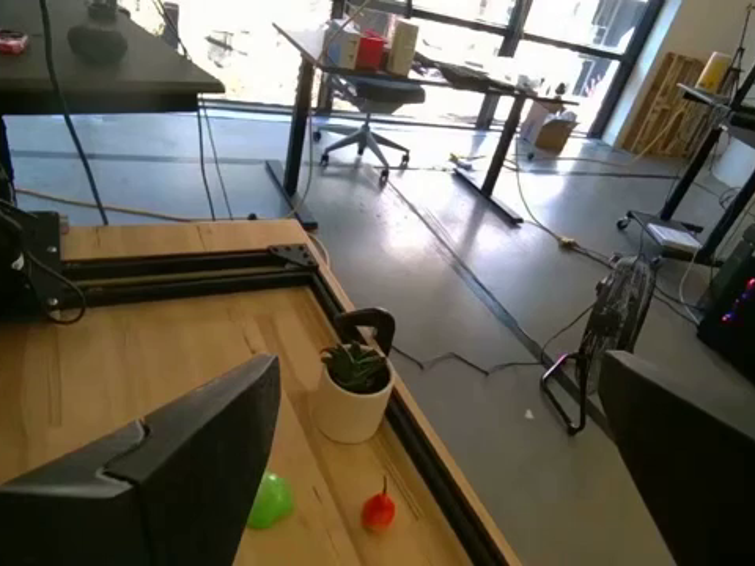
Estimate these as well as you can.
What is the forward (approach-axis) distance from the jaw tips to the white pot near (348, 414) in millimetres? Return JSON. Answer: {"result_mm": 335}
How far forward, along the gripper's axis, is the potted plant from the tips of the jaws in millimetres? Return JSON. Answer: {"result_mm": 346}
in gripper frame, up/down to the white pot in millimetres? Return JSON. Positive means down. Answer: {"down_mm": 246}
